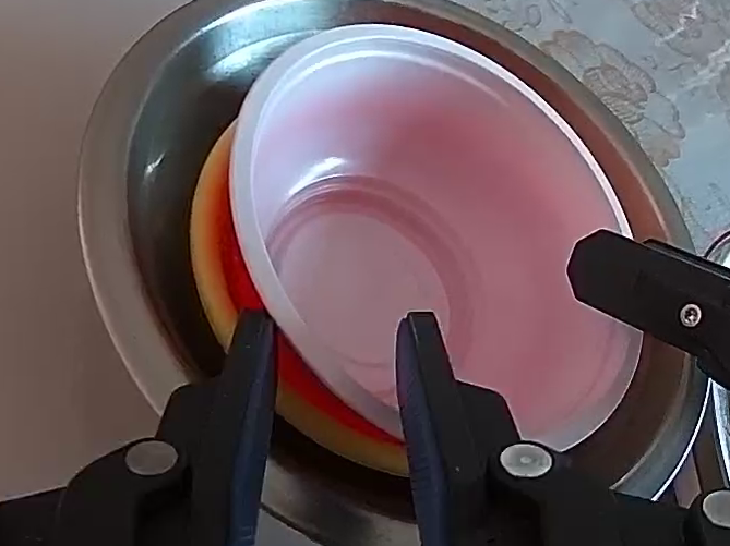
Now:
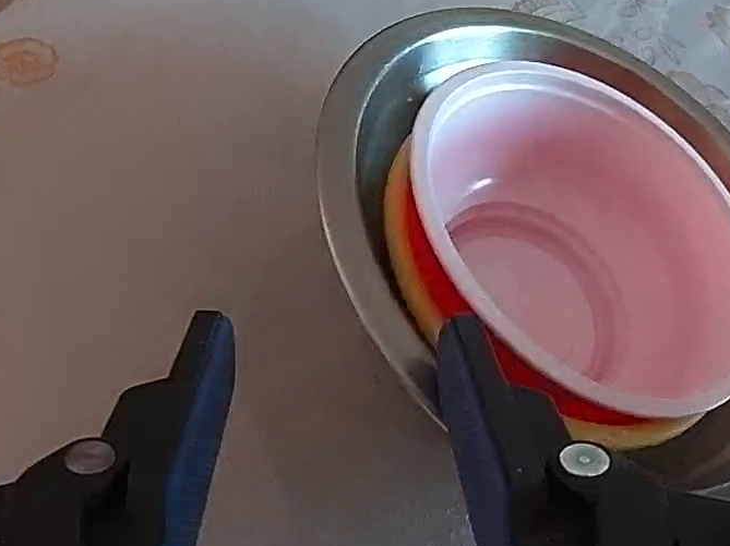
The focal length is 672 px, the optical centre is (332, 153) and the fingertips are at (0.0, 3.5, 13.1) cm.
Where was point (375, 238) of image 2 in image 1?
[149, 232]
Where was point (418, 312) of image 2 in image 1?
[210, 308]
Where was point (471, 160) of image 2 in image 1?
[316, 136]
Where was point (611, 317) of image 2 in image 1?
[470, 304]
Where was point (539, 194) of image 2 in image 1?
[394, 169]
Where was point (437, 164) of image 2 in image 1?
[268, 142]
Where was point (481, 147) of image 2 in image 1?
[328, 121]
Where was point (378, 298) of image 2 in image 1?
[127, 300]
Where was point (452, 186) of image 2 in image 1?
[286, 166]
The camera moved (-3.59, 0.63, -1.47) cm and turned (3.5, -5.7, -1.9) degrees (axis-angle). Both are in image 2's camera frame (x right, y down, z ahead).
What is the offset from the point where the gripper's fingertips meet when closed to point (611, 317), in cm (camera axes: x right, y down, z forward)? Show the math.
Same point in image 1: (470, 304)
Lens distortion: too large to triangulate
Depth ≈ 19.3 cm
Right of the camera ≈ 8.7 cm
Down from the camera ≈ 5.1 cm
Offset = (right, down, depth) - fingertips = (8.7, 5.1, 19.3) - (0.0, 3.5, 13.1) = (8.7, 1.6, 6.2) cm
Between the fingers? no
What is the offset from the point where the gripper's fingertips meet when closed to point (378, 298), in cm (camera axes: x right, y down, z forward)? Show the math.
Same point in image 1: (127, 300)
Lens distortion: small
With the camera's turn undone = (127, 300) rotated by (-3.5, 5.7, 1.9) degrees = (190, 334)
Parallax in x = 190 - 378 = -188 px
Pixels from centre = 190 - 332 = -142 px
Depth = (focal length × move right - pixels from centre × move ahead) / parallax = (672 × (-3.59) - (-142) × (-1.47)) / (-188) = (-2412.48 - 208.74) / (-188) = -2621.22 / (-188) = 13.9 cm
Right of the camera = (x - centre x) × depth / focal length = (378 - 332) × 13.9 / 672 = 1.0 cm
Down from the camera = (y - centre y) × depth / focal length = (298 - 153) × 13.9 / 672 = 3.0 cm
Offset = (right, down, depth) - fingertips = (1.0, 3.0, 13.9) - (0.0, 3.5, 13.1) = (1.0, -0.5, 0.8) cm
Between the fingers? maybe
